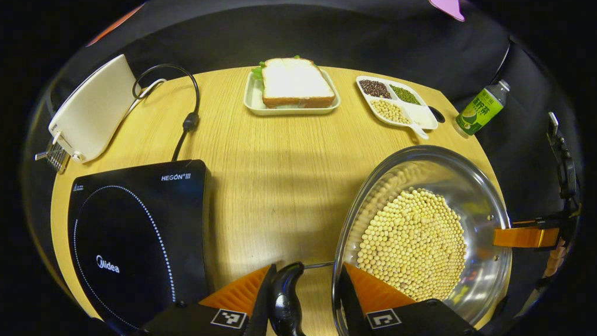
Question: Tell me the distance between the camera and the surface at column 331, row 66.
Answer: 45.1 centimetres.

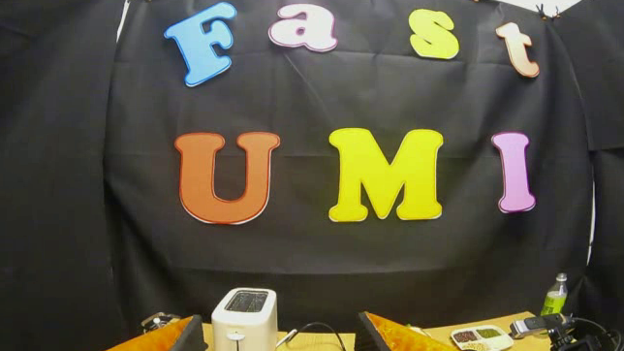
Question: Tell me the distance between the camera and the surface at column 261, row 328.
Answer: 56.8 centimetres.

